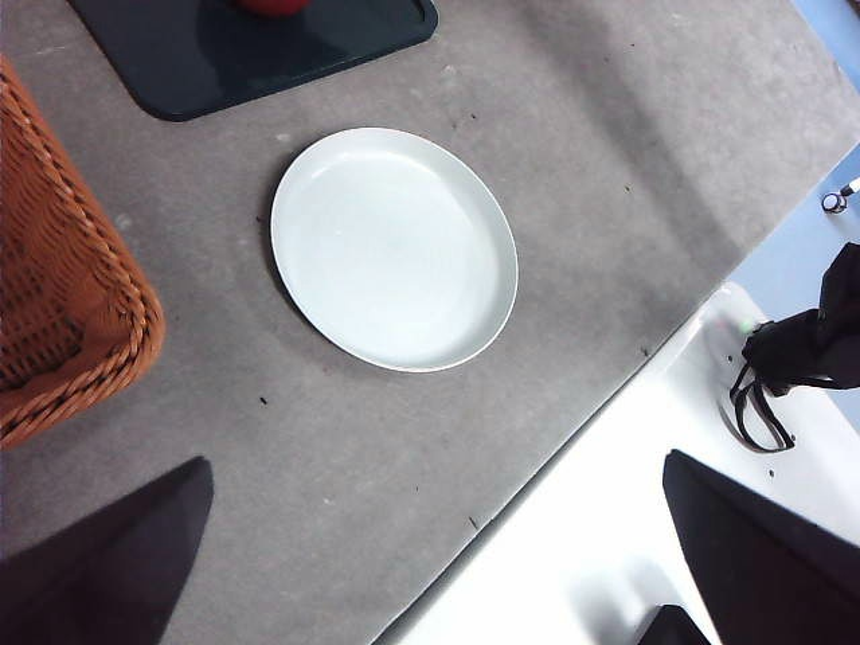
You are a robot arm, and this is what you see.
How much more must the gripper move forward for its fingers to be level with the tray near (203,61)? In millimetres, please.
around 357 mm
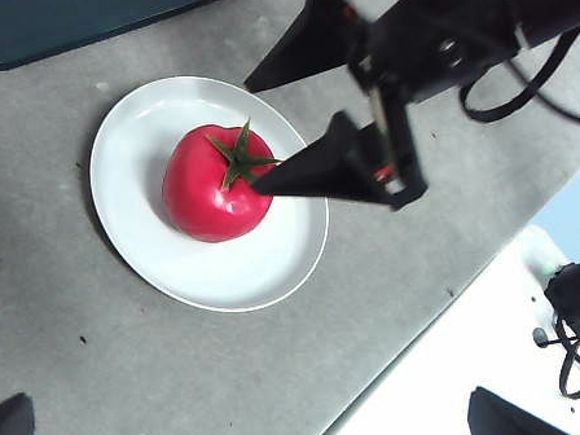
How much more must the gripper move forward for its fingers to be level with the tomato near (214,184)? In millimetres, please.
around 269 mm
